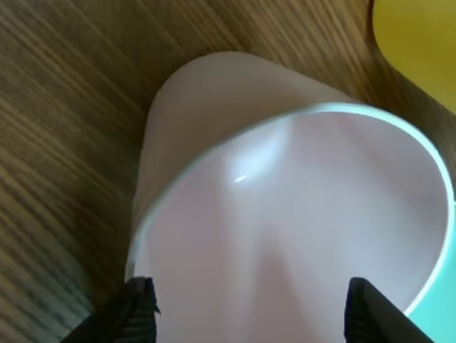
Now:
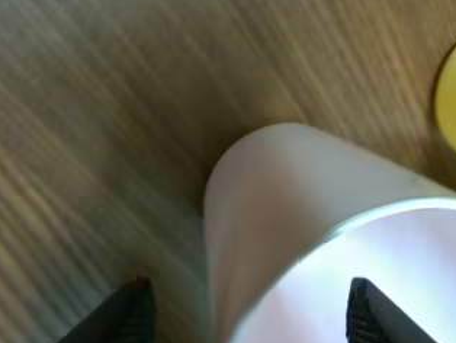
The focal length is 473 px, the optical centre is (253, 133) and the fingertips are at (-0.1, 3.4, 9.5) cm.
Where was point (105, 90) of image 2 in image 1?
[29, 32]
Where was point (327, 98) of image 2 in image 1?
[262, 25]
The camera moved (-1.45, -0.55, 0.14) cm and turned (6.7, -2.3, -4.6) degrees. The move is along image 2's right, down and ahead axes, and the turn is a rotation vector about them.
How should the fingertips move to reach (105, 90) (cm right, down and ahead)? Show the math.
Same point in image 1: (29, 32)
Lens distortion: small
With the camera's turn undone = (29, 32) rotated by (-6.7, 2.3, 4.6) degrees = (62, 74)
Shift in x = 62 - 105 = -43 px
Pixels from centre = 62 - 253 = -191 px
Depth = (focal length * move right - pixels from centre * move ahead) / shift = (473 * (-1.45) - (-191) * 0.14) / (-43) = (-685.85 - (-26.74)) / (-43) = -659.11 / (-43) = 15.3 cm
Right of the camera = (x - centre x) * depth / focal length = (105 - 253) * 15.3 / 473 = -4.8 cm
Down from the camera = (y - centre y) * depth / focal length = (90 - 133) * 15.3 / 473 = -1.4 cm
Offset = (right, down, depth) - fingertips = (-4.8, -1.4, 15.3) - (-0.1, 3.4, 9.5) = (-4.7, -4.8, 5.8) cm
Between the fingers? no
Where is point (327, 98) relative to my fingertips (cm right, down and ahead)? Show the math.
Same point in image 1: (262, 25)
Lens distortion: small
With the camera's turn undone = (262, 25) rotated by (-6.7, 2.3, 4.6) degrees = (287, 84)
Shift in x = 287 - 327 = -40 px
Pixels from centre = 287 - 253 = 34 px
Depth = (focal length * move right - pixels from centre * move ahead) / shift = (473 * (-1.45) - 34 * 0.14) / (-40) = (-685.85 - 4.76) / (-40) = -690.61 / (-40) = 17.3 cm
Right of the camera = (x - centre x) * depth / focal length = (327 - 253) * 17.3 / 473 = 2.7 cm
Down from the camera = (y - centre y) * depth / focal length = (98 - 133) * 17.3 / 473 = -1.3 cm
Offset = (right, down, depth) - fingertips = (2.7, -1.3, 17.3) - (-0.1, 3.4, 9.5) = (2.8, -4.7, 7.8) cm
Between the fingers? no
